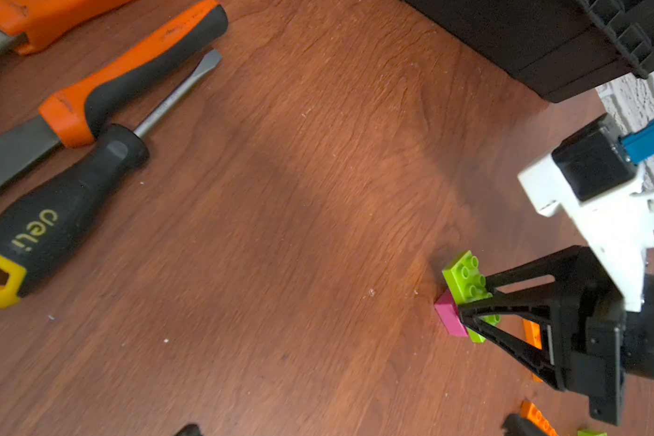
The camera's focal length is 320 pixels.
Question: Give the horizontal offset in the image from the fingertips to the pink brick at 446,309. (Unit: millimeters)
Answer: right: 73

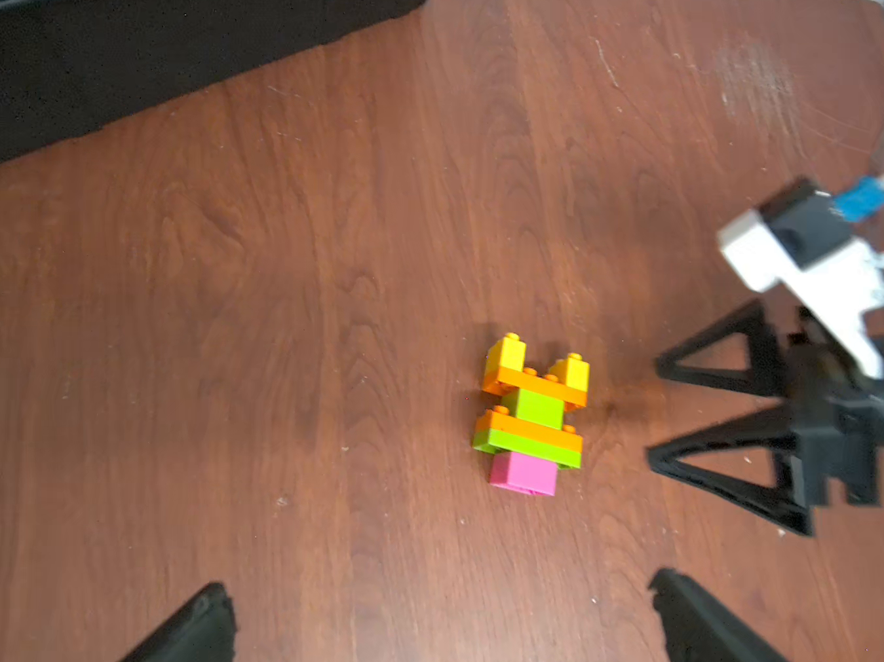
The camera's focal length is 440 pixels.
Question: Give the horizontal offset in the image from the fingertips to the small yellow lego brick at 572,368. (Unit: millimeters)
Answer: right: 82

